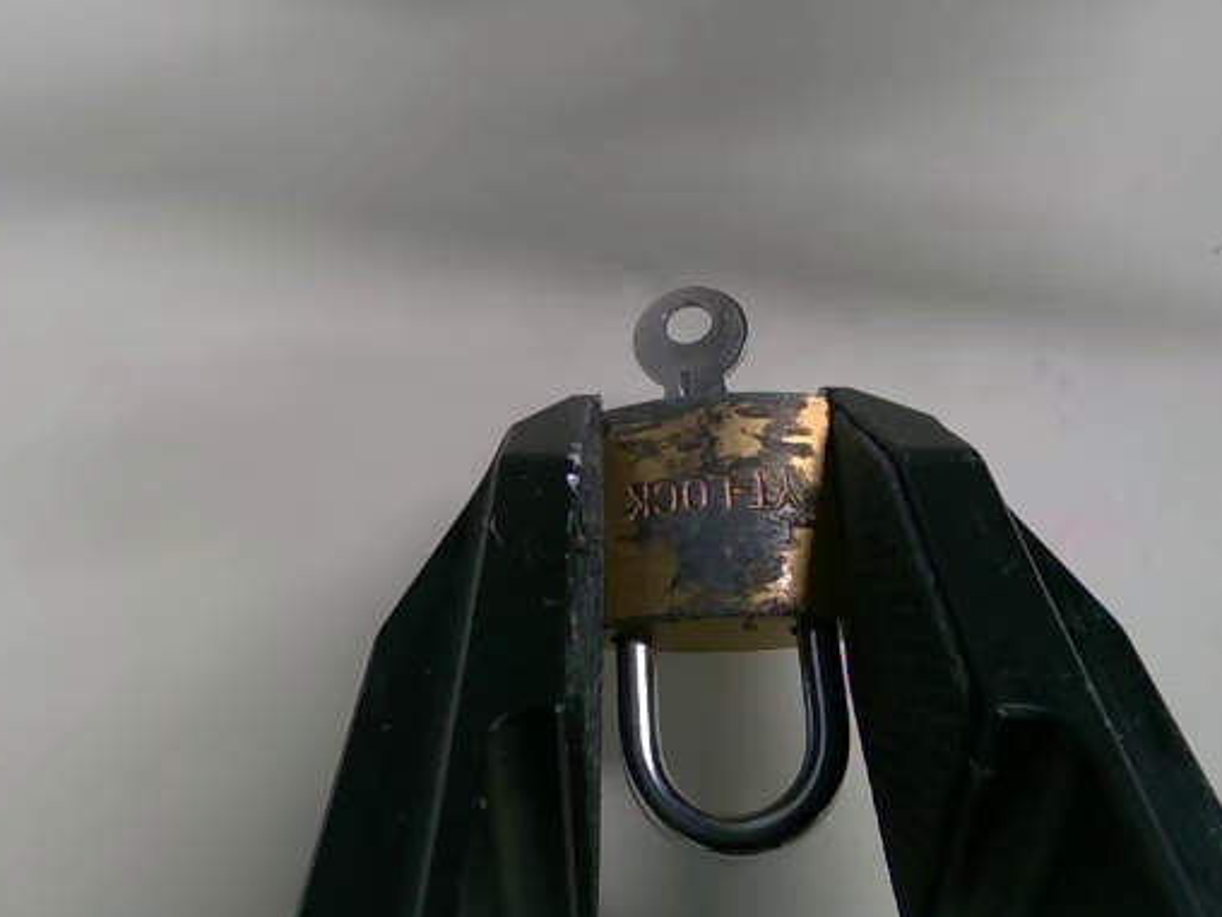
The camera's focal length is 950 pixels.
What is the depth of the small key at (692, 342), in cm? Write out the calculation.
Physical size ≈ 1.2 cm
Edge pixels: (633, 342), (744, 342)
Size in pixels = 744 - 633 = 111 px
Distance = focal length · physical size / size in pixels = 950 · 1.2 / 111 = 10.3 cm
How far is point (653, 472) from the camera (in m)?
0.087
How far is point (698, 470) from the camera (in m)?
0.086
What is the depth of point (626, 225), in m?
0.130
